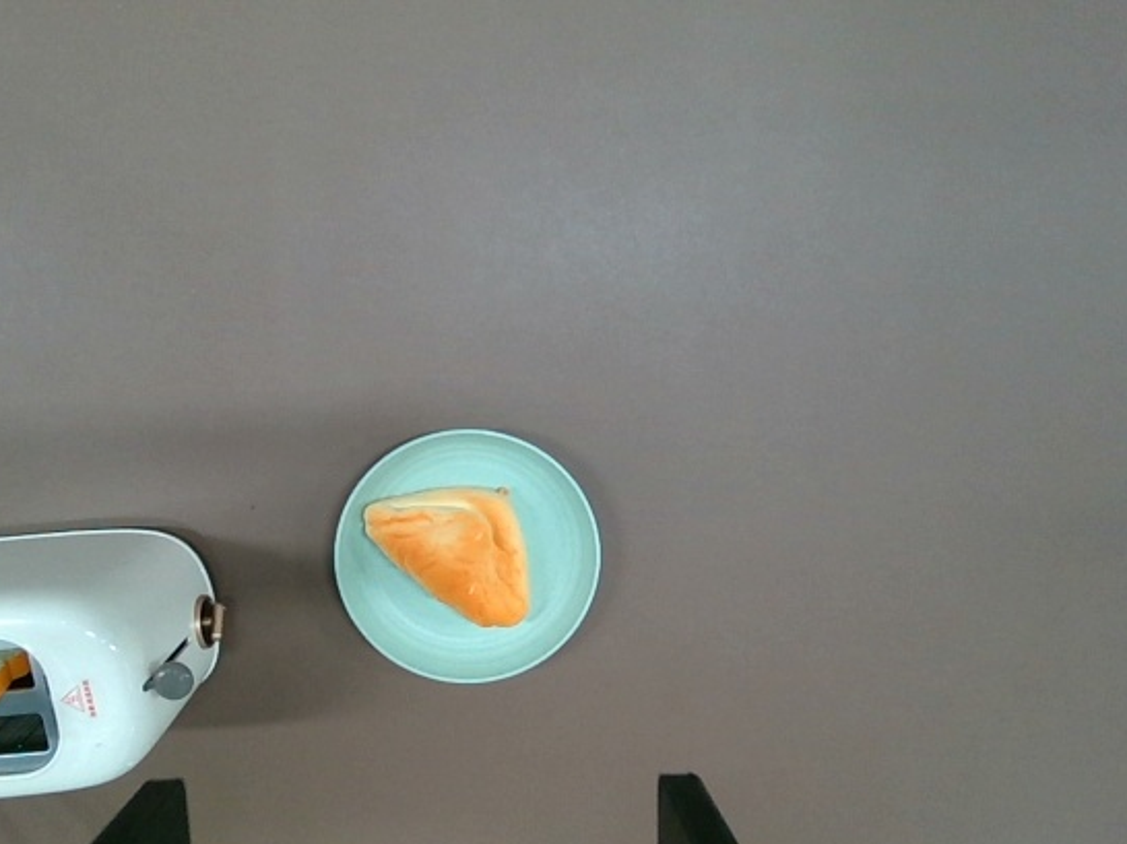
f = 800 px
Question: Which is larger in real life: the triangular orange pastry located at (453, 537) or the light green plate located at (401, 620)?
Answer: light green plate

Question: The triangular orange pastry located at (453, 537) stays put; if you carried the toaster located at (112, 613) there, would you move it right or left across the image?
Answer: right

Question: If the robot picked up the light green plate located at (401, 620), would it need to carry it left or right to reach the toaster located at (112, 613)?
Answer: left

